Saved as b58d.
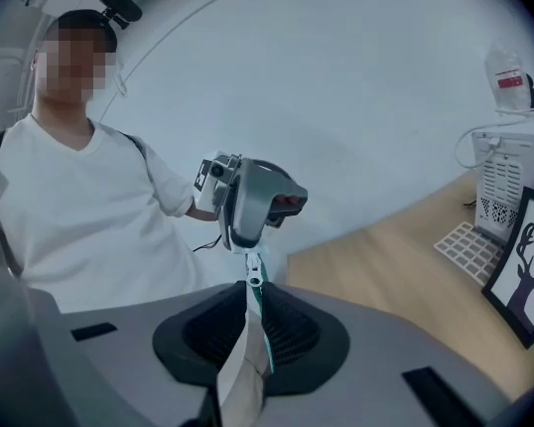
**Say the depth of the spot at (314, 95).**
51.6 centimeters

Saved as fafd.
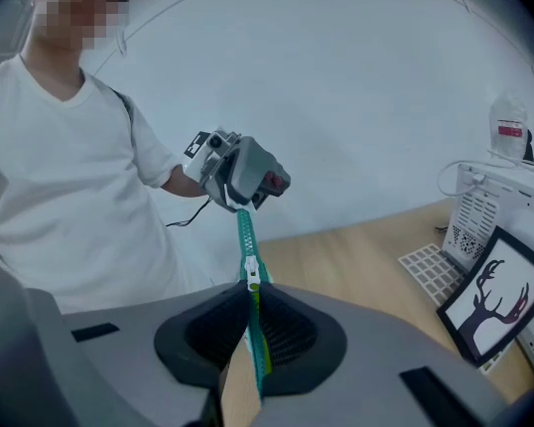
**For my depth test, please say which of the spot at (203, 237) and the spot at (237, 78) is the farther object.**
the spot at (203, 237)

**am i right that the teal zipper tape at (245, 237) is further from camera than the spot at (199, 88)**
no

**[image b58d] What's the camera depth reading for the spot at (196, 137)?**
62.8 centimeters

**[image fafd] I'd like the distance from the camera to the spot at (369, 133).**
55.0 centimeters

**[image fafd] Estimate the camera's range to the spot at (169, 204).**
74.5 centimeters

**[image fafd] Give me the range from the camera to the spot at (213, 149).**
20.4 centimeters

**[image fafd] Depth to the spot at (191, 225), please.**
78.8 centimeters

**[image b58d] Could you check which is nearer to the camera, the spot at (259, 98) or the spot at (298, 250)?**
the spot at (259, 98)

